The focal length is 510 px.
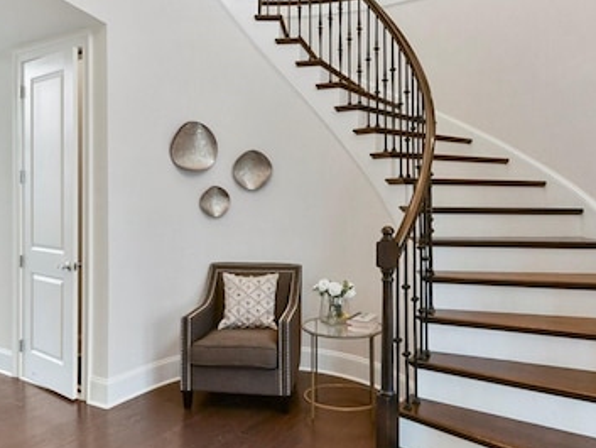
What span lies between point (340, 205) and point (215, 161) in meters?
1.01

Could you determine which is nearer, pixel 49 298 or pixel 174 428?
pixel 174 428

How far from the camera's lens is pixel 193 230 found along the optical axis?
3770mm

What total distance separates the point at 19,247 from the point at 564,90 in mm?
4138

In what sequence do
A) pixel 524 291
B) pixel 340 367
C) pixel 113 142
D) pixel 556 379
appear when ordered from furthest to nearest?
pixel 340 367
pixel 113 142
pixel 524 291
pixel 556 379

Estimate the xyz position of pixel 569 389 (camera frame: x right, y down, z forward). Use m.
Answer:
(1.10, 0.67, 2.06)

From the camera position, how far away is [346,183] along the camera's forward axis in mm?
3882

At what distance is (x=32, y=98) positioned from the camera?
3721 mm

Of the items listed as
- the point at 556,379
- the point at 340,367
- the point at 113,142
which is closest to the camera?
the point at 556,379

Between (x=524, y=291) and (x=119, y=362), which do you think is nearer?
(x=524, y=291)

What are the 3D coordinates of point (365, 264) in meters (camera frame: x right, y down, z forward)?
(0.50, 0.30, 3.78)

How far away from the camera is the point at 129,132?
3.35 metres

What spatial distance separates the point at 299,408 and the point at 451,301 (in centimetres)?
127

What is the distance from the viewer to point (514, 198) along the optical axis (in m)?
3.74

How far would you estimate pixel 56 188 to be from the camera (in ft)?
11.7

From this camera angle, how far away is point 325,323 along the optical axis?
3.20 m

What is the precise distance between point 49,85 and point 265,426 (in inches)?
108

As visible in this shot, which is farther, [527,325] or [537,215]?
[537,215]

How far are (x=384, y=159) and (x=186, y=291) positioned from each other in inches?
68.5

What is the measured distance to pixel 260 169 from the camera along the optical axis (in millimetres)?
3925

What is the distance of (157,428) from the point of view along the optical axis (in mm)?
3019

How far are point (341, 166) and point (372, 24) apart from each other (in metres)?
1.70

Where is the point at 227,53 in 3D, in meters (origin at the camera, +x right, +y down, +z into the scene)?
(-0.54, -1.31, 3.87)
